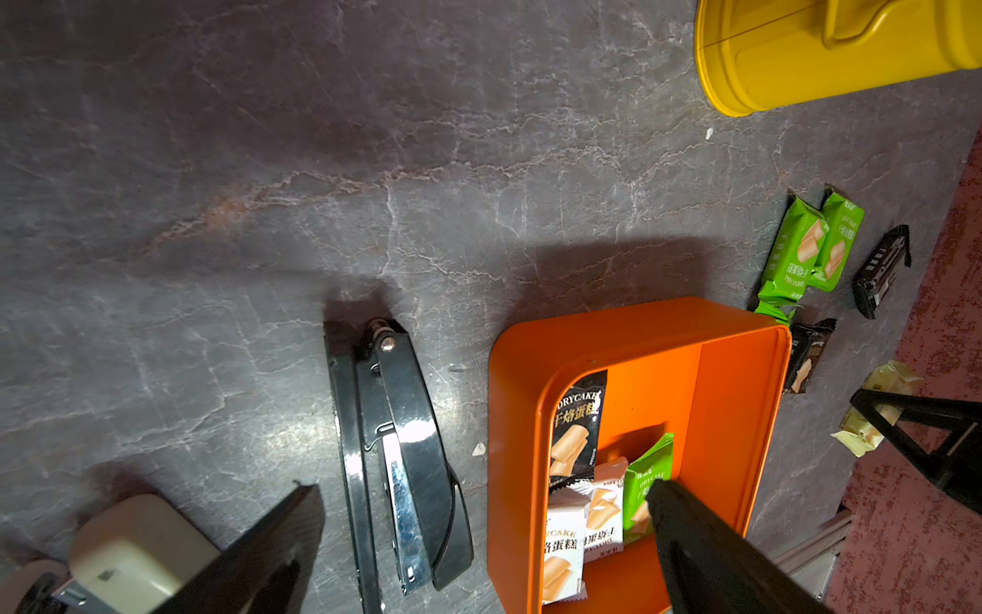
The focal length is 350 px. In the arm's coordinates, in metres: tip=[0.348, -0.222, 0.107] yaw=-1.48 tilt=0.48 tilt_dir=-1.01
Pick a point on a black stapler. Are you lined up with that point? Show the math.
Black stapler: at (383, 408)
Going straight down, the gripper lands at: (423, 387)
Gap right in the picture ≈ -0.019 m
Gap up in the picture ≈ -0.006 m
Picture right, in the arm's axes = (cos(yaw), sin(yaw)) = (cos(-1.48), sin(-1.48)) = (0.091, -0.996)
Picture up, in the arm's axes = (-sin(yaw), cos(yaw)) = (0.996, 0.091)
Move = gap right × picture right + gap up × picture up = -0.019 × (0.091, -0.996) + (-0.006) × (0.996, 0.091) = (-0.008, 0.018) m
Goal = tip + move = (0.348, -0.222) + (-0.008, 0.018) = (0.340, -0.204) m
Length of the move = √((-0.008)² + 0.018²) = 0.01970 m
Lined up (within 0.02 m)? 0.01970 < 0.02, so yes
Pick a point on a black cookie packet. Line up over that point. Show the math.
Black cookie packet: at (581, 406)
Going straight down, the gripper lands at: (423, 387)
Gap right in the picture ≈ 0.084 m
Gap up in the picture ≈ -0.026 m
Picture right, in the arm's axes = (cos(yaw), sin(yaw)) = (cos(-1.48), sin(-1.48)) = (0.091, -0.996)
Picture up, in the arm's axes = (-sin(yaw), cos(yaw)) = (0.996, 0.091)
Move = gap right × picture right + gap up × picture up = 0.084 × (0.091, -0.996) + (-0.026) × (0.996, 0.091) = (-0.018, -0.086) m
Goal = tip + move = (0.348, -0.222) + (-0.018, -0.086) = (0.330, -0.308) m
Length of the move = √((-0.018)² + (-0.086)²) = 0.088 m
Already lined up (within 0.02 m)? 0.088 ≥ 0.02, so no
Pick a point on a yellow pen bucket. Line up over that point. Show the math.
Yellow pen bucket: at (779, 52)
Going straight down, the gripper lands at: (423, 387)
Gap right in the picture ≈ 0.183 m
Gap up in the picture ≈ 0.142 m
Picture right, in the arm's axes = (cos(yaw), sin(yaw)) = (cos(-1.48), sin(-1.48)) = (0.091, -0.996)
Picture up, in the arm's axes = (-sin(yaw), cos(yaw)) = (0.996, 0.091)
Move = gap right × picture right + gap up × picture up = 0.183 × (0.091, -0.996) + 0.142 × (0.996, 0.091) = (0.158, -0.169) m
Goal = tip + move = (0.348, -0.222) + (0.158, -0.169) = (0.506, -0.391) m
Length of the move = √(0.158² + (-0.169)²) = 0.231 m
Already lined up (within 0.02 m)? 0.231 ≥ 0.02, so no
